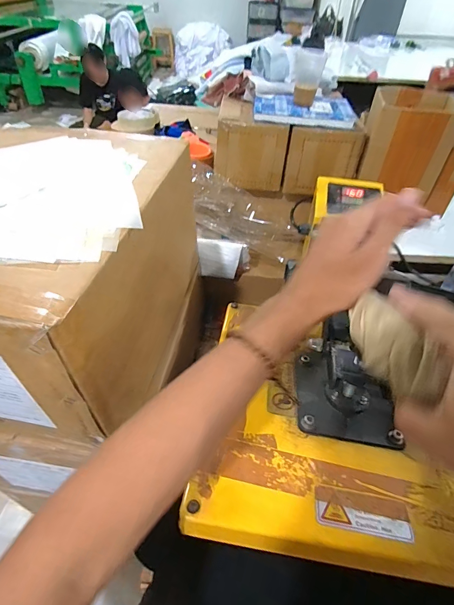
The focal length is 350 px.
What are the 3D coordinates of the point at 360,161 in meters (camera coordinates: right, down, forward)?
(0.284, -0.300, 0.741)

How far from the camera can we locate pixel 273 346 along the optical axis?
10.42 inches

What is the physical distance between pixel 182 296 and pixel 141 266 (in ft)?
0.64

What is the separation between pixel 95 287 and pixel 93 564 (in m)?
0.22

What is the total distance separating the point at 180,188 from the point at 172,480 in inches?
17.89

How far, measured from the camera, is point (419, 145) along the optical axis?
688mm

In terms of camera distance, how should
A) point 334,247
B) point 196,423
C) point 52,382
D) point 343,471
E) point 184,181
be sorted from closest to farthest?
point 196,423 < point 334,247 < point 52,382 < point 343,471 < point 184,181

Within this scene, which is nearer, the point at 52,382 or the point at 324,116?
the point at 52,382

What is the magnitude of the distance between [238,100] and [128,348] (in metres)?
0.68

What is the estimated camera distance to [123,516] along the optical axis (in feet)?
0.76

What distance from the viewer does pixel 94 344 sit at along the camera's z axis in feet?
1.17

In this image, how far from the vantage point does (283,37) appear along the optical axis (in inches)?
32.15

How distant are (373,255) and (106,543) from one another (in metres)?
0.28

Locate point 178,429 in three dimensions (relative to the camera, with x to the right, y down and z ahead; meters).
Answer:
(-0.034, 0.089, 0.245)

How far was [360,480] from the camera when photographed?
39.1cm

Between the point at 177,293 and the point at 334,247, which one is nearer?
the point at 334,247

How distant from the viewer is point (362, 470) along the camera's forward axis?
39.9 cm

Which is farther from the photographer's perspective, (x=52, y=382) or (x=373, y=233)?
(x=52, y=382)

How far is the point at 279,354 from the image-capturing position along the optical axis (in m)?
0.27

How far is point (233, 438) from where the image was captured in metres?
0.42

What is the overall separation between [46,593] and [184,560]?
0.44m

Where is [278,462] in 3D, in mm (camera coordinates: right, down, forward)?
(59, 184, 400)

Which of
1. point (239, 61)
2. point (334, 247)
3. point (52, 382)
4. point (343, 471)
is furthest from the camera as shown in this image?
point (239, 61)
